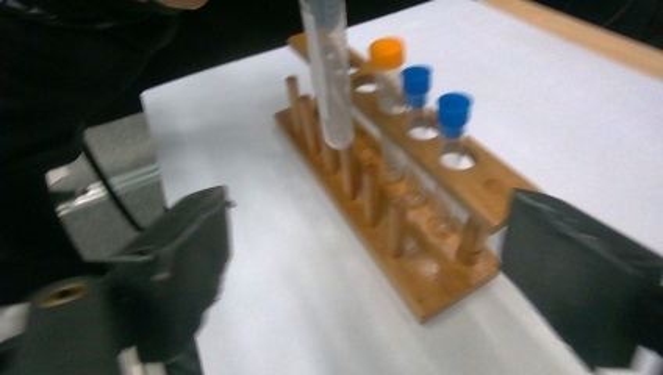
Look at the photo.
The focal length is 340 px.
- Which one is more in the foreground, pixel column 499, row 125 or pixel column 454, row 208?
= pixel column 454, row 208
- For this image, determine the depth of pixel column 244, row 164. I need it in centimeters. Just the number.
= 32.5
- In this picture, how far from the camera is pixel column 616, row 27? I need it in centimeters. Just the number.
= 120.4
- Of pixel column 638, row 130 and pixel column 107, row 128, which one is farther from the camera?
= pixel column 107, row 128
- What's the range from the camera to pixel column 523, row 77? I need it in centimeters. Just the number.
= 37.9
